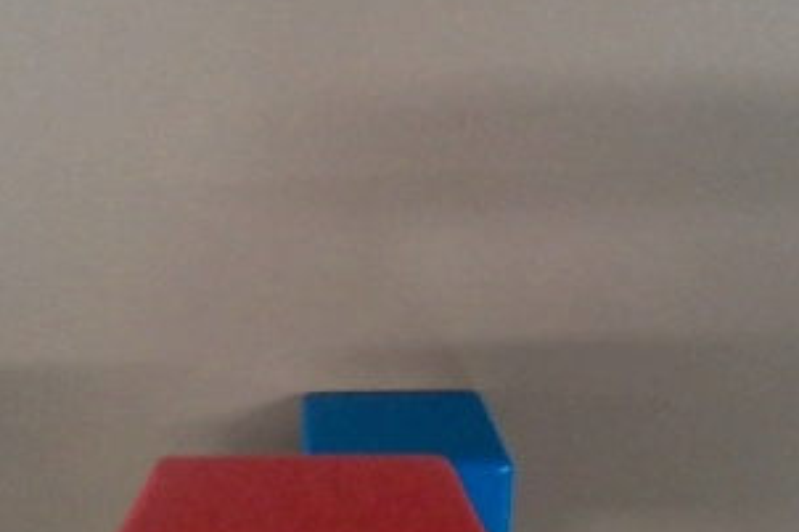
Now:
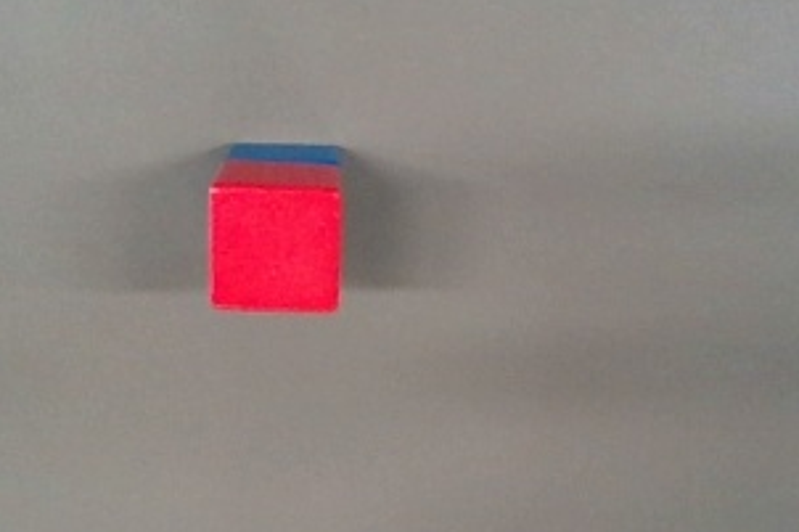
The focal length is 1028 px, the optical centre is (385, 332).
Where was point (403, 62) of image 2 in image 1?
[583, 257]
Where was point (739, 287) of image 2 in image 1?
out of view
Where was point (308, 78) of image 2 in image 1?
[424, 288]
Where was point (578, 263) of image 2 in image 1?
out of view
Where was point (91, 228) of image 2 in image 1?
out of view
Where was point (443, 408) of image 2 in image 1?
out of view
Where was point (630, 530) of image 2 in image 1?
out of view
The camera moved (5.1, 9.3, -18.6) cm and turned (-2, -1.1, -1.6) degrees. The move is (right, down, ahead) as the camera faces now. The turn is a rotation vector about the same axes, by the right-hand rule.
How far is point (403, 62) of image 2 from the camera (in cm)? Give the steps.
In image 1: (583, 257)
Lens distortion: small
With the camera's turn undone = (583, 257) rotated by (2, 1.1, 1.6) degrees = (607, 226)
Shift in x = 607 − 403 = 204 px
Pixels from centre = 607 − 385 = 222 px
Depth = (focal length × move right − pixels from centre × move ahead) ÷ shift = (1028 × 5.1 − 222 × (-18.6)) ÷ 204 = (5242.8 − (-4129.2)) ÷ 204 = 9372 ÷ 204 = 45.9 cm
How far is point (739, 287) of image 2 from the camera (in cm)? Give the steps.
In image 1: out of view, so can't triangulate
Depth by eye ≈ 50.0 cm
